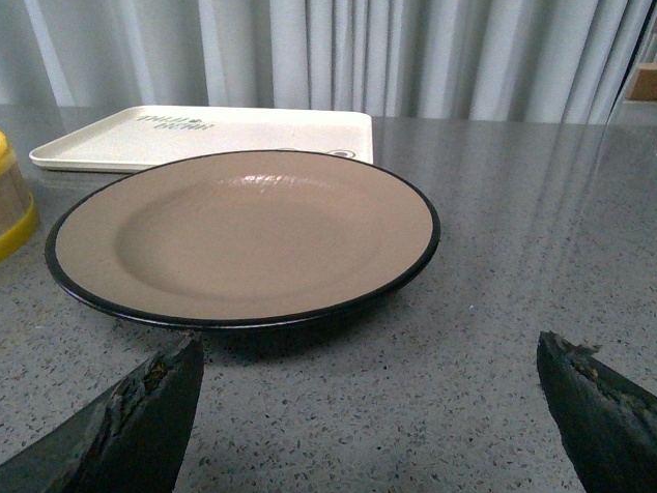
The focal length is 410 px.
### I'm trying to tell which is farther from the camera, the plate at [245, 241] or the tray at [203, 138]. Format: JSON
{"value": "tray"}

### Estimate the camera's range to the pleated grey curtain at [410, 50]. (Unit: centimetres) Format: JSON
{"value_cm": 64.5}

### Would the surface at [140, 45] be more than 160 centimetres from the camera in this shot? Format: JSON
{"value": false}

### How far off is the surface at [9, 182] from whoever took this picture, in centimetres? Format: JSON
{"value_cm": 29.6}

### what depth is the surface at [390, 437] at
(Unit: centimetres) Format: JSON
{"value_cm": 17.3}

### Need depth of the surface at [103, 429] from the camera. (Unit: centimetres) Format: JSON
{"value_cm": 6.6}

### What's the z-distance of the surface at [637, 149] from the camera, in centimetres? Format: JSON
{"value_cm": 56.5}

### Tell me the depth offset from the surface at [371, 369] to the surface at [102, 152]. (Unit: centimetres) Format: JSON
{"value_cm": 29.4}

